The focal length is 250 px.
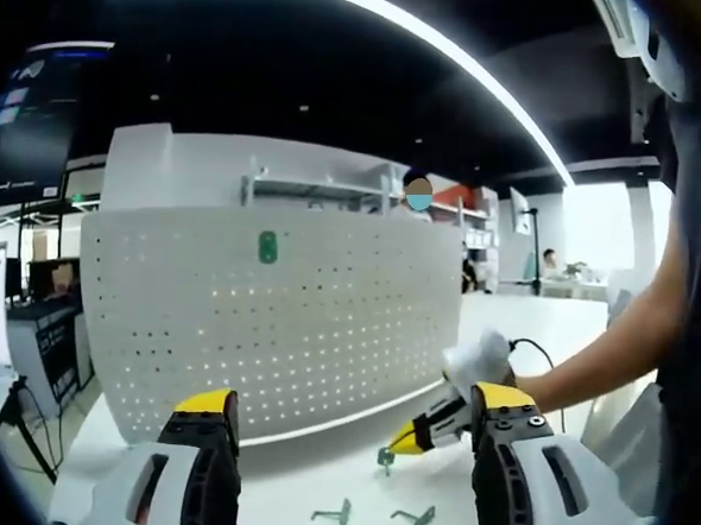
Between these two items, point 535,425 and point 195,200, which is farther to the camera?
point 195,200

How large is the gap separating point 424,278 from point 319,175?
2.828 meters

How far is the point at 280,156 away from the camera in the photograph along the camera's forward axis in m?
2.776

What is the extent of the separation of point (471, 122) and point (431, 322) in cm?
315.9

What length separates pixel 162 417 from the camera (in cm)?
24.3

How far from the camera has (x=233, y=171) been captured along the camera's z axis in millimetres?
2500

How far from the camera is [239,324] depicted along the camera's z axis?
0.316m

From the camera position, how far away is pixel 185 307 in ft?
0.914

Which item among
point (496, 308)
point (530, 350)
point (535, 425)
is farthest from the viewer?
point (496, 308)

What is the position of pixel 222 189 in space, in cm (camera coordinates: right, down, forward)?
(-140.3, -81.6, 245.1)

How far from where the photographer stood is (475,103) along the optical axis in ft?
7.303

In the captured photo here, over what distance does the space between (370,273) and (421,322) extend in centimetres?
16.2

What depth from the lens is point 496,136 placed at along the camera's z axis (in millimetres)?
2809

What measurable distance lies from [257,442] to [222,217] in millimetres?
353

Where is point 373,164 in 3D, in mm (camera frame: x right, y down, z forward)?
(332, -1416, 3445)

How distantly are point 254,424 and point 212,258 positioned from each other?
26.3 centimetres

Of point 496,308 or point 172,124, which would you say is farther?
point 172,124

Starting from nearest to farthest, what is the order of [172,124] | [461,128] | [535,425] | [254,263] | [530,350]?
[535,425], [254,263], [530,350], [172,124], [461,128]

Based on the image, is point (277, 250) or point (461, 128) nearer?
point (277, 250)

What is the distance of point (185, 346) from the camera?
0.904 ft

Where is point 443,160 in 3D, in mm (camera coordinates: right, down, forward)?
(1472, -1622, 3588)

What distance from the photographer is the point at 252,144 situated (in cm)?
259.7

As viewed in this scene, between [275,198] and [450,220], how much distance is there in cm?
266.1
